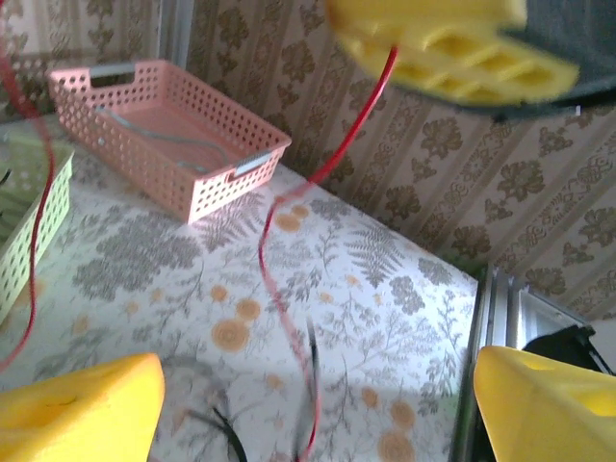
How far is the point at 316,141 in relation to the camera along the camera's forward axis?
2.337ft

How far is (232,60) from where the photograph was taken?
0.712m

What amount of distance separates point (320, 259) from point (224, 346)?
0.197m

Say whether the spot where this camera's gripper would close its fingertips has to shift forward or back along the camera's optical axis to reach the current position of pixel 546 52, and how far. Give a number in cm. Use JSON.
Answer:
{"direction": "back", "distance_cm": 1.7}

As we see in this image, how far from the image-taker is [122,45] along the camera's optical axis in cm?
66.0

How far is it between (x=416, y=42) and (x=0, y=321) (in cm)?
40.1

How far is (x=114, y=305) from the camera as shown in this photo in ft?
1.243

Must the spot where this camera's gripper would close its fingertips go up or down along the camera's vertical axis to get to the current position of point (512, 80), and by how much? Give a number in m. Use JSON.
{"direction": "up", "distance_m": 0.072}

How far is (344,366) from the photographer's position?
0.416 meters

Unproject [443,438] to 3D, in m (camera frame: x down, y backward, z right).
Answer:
(0.218, -0.391, 0.139)

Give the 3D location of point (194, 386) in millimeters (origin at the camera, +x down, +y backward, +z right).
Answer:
(144, -347, -108)

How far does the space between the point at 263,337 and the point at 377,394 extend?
139 mm

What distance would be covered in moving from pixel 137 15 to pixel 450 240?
68.7 centimetres

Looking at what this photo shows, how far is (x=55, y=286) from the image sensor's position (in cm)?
37.3

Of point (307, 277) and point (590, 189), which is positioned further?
point (590, 189)

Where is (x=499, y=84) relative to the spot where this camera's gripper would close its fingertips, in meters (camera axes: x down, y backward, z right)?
(-0.072, -0.001, 0.046)

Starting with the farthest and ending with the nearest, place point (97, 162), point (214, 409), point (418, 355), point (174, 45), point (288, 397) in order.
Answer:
point (174, 45), point (97, 162), point (418, 355), point (288, 397), point (214, 409)

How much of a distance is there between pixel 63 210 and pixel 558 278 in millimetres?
738

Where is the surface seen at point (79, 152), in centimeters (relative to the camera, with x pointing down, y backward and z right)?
(-11.3, -53.2, -33.2)

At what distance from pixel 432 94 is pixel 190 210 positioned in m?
0.414

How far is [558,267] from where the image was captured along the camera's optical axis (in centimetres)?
61.9

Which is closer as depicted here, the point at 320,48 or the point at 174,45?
the point at 320,48

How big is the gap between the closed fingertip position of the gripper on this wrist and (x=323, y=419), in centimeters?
31.0

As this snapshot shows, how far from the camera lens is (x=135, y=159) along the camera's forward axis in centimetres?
48.2

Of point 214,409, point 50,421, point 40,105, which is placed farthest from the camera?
point 40,105

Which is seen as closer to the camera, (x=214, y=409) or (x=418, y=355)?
(x=214, y=409)

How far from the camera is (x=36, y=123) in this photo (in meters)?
0.548
